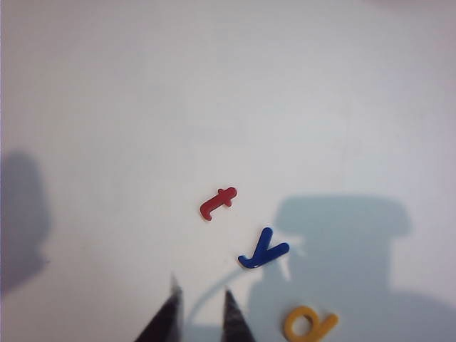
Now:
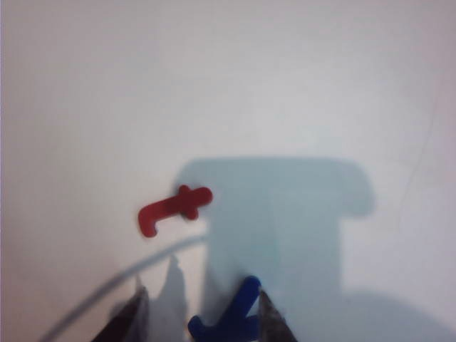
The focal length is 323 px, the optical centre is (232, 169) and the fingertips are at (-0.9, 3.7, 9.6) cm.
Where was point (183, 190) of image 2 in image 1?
[220, 191]
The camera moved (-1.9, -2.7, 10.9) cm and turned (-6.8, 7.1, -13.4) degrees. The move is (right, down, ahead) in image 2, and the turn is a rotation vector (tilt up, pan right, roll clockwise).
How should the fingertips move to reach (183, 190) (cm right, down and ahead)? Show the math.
Same point in image 1: (220, 191)
Lens distortion: small
Corrected for the turn = (220, 191) rotated by (6.8, -7.1, 13.4) degrees = (180, 145)
Disparity in y = 145 - 190 = -45 px
Pixels from centre = 145 - 169 = -24 px
Depth = (focal length * move down - pixels from centre * move ahead) / disparity = (323 * (-2.7) - (-24) * 10.9) / (-45) = (-872.1 - (-261.6)) / (-45) = -610.5 / (-45) = 13.6 cm
Right of the camera = (x - centre x) * depth / focal length = (183 - 232) * 13.6 / 323 = -2.1 cm
Down from the camera = (y - centre y) * depth / focal length = (190 - 169) * 13.6 / 323 = 0.9 cm
Offset = (right, down, depth) - fingertips = (-2.1, 0.9, 13.6) - (-0.9, 3.7, 9.6) = (-1.2, -2.8, 4.0) cm
Between the fingers? no
